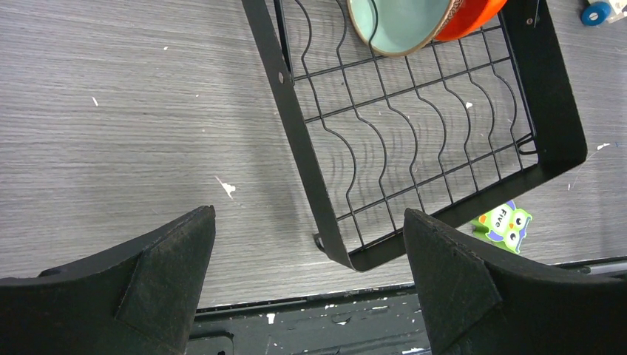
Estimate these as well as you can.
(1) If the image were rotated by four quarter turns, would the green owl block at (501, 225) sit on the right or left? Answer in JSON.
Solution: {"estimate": "right"}
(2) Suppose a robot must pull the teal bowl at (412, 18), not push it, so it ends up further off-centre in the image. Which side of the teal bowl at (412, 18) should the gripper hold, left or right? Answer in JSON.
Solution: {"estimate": "right"}
